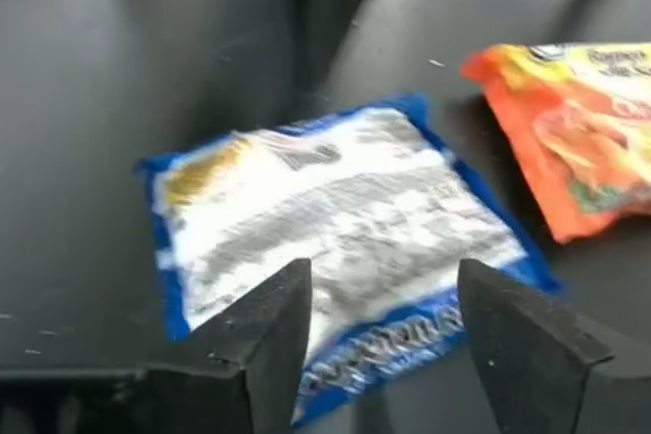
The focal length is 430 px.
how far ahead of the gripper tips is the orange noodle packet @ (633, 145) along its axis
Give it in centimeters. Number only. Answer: 8.9
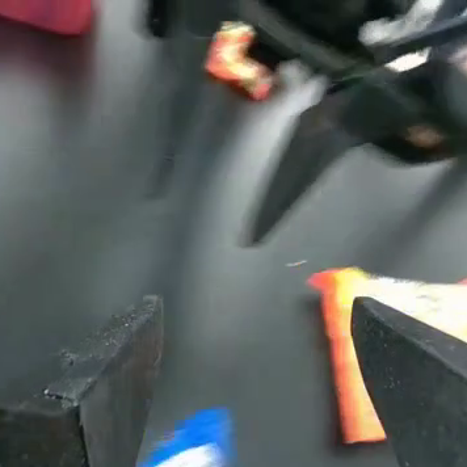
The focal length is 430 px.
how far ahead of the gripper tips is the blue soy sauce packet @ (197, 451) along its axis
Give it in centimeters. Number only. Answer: 6.1
